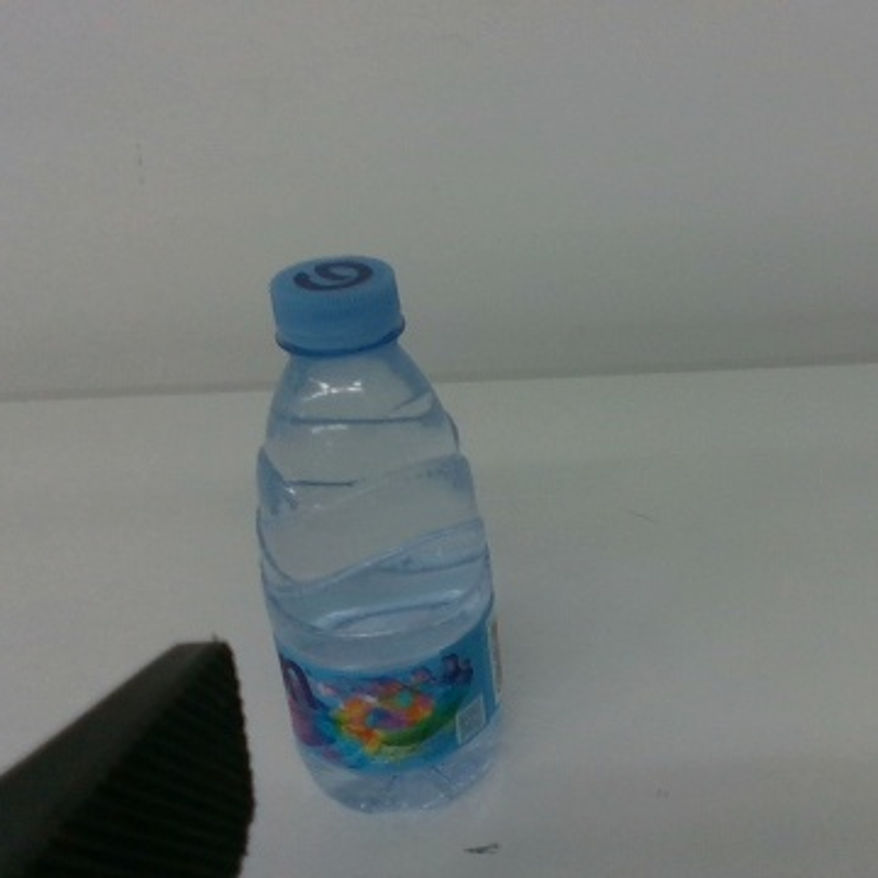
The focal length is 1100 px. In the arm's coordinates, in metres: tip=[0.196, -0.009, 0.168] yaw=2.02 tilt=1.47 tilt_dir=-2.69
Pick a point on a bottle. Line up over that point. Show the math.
Bottle: at (379, 601)
Going straight down, the gripper lands: below the picture
Gap right in the picture ≈ -0.056 m
Gap up in the picture ≈ 0.151 m
Picture right, in the arm's axes = (cos(yaw), sin(yaw)) = (cos(2.02), sin(2.02)) = (-0.434, 0.901)
Picture up, in the arm's axes = (-sin(yaw), cos(yaw)) = (-0.901, -0.434)
Move = gap right × picture right + gap up × picture up = -0.056 × (-0.434, 0.901) + 0.151 × (-0.901, -0.434) = (-0.112, -0.116) m
Goal = tip + move = (0.196, -0.009) + (-0.112, -0.116) = (0.084, -0.125) m
Length of the move = √((-0.112)² + (-0.116)²) = 0.161 m
Lined up before the move (within 0.02 m)? 0.161 ≥ 0.02, so no
